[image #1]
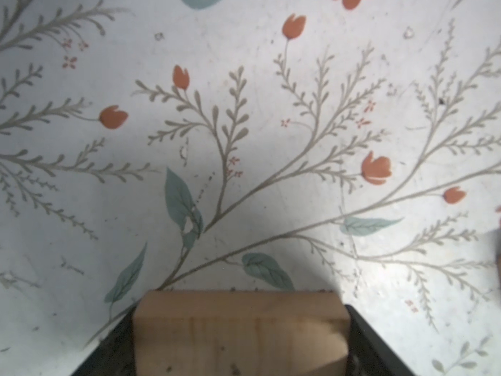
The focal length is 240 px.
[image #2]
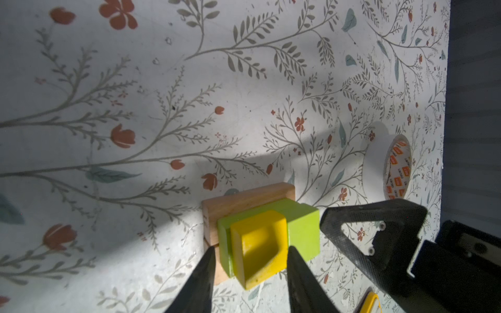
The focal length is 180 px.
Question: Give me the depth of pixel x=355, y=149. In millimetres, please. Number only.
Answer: 219

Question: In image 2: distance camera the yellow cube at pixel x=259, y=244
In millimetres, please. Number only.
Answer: 95

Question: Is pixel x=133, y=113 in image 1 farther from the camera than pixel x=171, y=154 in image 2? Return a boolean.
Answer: False

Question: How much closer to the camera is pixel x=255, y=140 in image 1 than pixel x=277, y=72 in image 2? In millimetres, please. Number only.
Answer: 60

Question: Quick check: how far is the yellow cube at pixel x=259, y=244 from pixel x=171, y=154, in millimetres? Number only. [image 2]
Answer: 72

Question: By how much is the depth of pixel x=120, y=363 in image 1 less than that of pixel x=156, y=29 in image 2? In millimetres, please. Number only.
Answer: 26

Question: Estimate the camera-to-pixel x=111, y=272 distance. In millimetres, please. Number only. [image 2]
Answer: 98

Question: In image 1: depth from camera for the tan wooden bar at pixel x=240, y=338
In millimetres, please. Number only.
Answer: 86

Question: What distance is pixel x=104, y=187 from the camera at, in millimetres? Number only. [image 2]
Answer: 94

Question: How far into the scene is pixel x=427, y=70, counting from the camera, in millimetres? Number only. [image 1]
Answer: 87

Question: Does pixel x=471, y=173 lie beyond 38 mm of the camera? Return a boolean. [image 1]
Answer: True

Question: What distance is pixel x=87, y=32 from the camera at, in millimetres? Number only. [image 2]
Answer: 86

